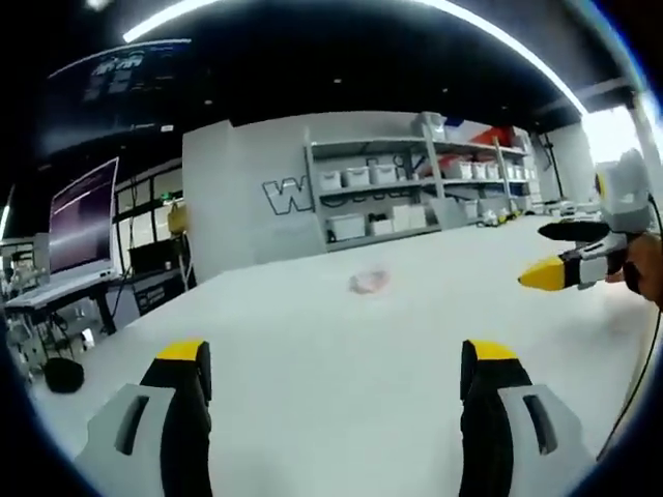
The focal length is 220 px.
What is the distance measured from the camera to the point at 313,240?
139.9cm

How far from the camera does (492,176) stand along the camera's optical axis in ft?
9.521

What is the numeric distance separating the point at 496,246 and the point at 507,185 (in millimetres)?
3521

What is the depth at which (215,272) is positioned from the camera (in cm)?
248.5

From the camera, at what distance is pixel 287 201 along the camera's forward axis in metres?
2.770

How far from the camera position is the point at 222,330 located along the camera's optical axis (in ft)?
1.012

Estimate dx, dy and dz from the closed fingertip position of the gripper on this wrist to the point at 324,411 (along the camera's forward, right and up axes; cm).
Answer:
(0.6, -0.6, -7.1)

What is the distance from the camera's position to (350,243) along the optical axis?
8.194 ft

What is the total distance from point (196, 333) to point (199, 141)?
120.14 inches

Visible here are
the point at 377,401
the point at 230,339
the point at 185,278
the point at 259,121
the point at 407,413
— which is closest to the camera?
the point at 407,413

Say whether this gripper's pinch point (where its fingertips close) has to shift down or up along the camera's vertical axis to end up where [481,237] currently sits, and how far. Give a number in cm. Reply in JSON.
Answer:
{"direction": "up", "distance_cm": 9.5}

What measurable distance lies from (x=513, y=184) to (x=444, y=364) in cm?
467.1

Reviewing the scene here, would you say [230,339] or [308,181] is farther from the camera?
[308,181]

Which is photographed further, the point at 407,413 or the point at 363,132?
the point at 363,132

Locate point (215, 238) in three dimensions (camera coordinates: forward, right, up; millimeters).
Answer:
(2475, -1508, 126)

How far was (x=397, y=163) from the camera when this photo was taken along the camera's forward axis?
10.275 ft

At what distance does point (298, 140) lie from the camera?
2769 millimetres

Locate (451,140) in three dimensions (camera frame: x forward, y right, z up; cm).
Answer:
(271.0, 174.9, 164.6)

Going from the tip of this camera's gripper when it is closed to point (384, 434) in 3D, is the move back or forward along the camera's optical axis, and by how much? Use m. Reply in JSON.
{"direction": "back", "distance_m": 0.025}

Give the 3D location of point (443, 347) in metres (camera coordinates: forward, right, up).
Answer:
(0.180, 0.105, -0.096)

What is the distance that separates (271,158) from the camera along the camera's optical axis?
8.815 feet

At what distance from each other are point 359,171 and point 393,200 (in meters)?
0.874

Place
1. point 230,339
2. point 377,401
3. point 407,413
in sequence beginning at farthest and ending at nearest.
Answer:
1. point 230,339
2. point 377,401
3. point 407,413

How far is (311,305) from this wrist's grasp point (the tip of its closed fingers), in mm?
267

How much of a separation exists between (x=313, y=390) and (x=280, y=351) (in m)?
0.089

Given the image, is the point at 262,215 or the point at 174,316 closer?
the point at 174,316

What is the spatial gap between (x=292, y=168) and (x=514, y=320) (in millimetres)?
2938
